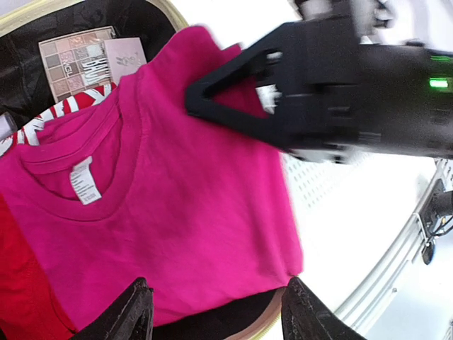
How far ahead of the fingertips, along the gripper's axis, is the eyeshadow palette near x=74, y=58? 21.5 centimetres.
Determine, in the wrist camera frame, whether the TCP must shift up or down to point straight at the eyeshadow palette near x=74, y=58. Up.
How far laterally do the gripper fingers have to travel to be aligned with the eyeshadow palette near x=74, y=58? Left: 17.9 centimetres.
